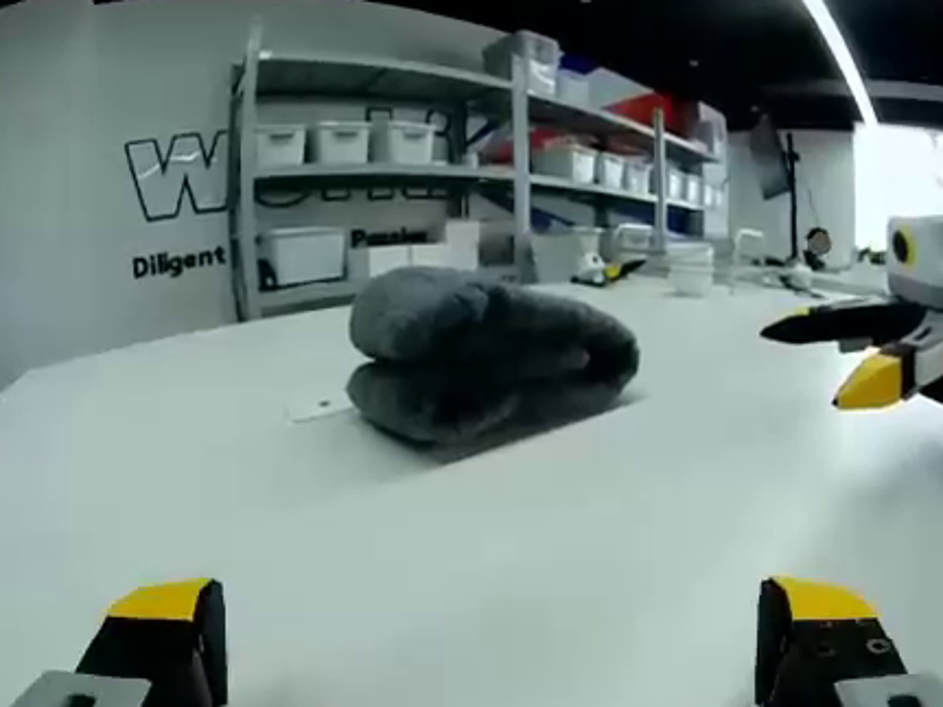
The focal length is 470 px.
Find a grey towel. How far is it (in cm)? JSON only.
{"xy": [475, 353], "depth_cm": 28.6}
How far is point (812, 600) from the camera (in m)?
0.084
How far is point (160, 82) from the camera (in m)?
1.608
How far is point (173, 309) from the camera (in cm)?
201.3
